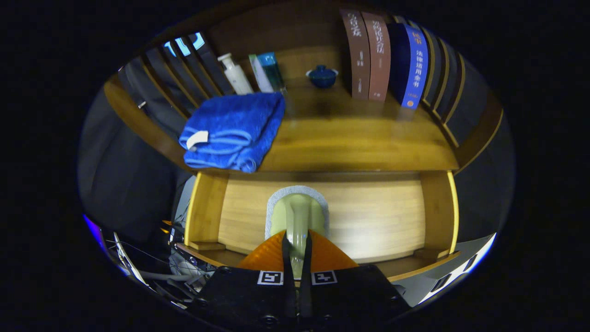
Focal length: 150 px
Q1. what depth is pixel (186, 130) at
A1. Around 21.6cm

Q2. Compared with pixel (321, 109), is pixel (380, 135) closer to the camera? Reply YES or NO.
A2. YES

Q3. Need the closer of the open drawer seen at (368, 216) and pixel (289, 179) to the camera.
A3. The open drawer seen at (368, 216)

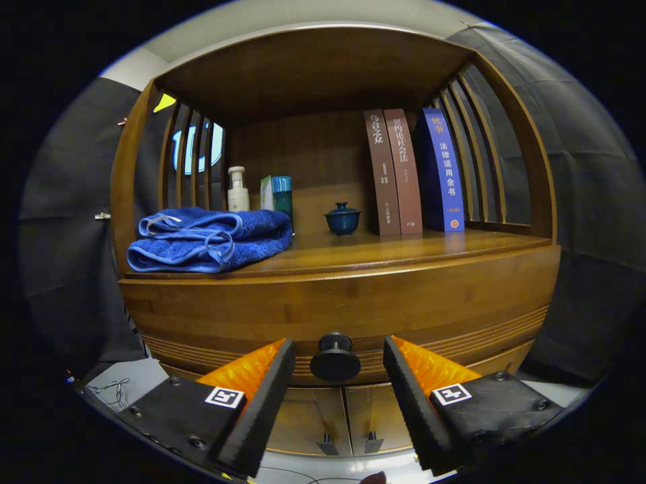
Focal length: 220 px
Q4. what depth is the pale pump bottle seen at (237, 190) at
A4. Around 41.2cm

Q5. Compared with pixel (418, 303), is the teal bottle seen at (282, 195) closer to the camera? Reply YES or NO.
A5. NO

Q6. Need the closer of the folded blue towel seen at (209, 238) and the small lidded teacup seen at (342, 218) to the camera.
A6. The folded blue towel

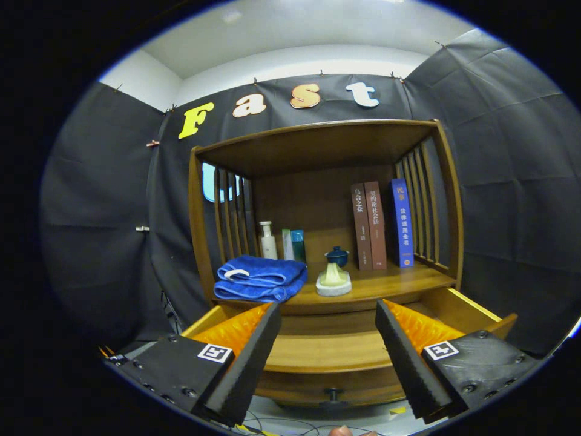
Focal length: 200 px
Q7. what depth is the countertop seen at (384, 281) at
A7. Around 38.0cm

Q8. Compared with the cabinet seen at (324, 181), is pixel (221, 101) closer to the camera? Reply YES or NO.
A8. NO

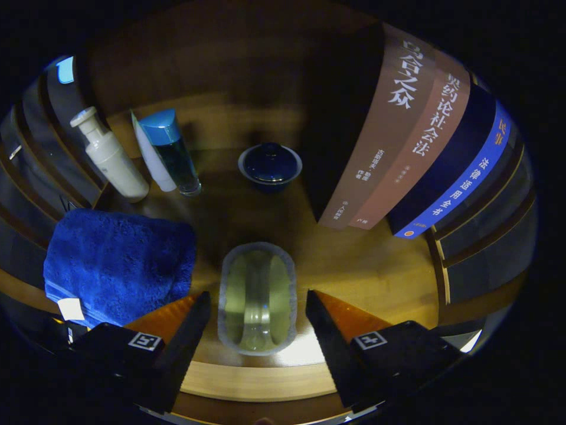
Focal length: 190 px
Q9. what depth is pixel (352, 181) at
A9. Around 15.7cm

Q10. Compared with the wooden table seen at (367, 272), is pixel (238, 204) closer to the camera? Reply YES or NO.
A10. NO

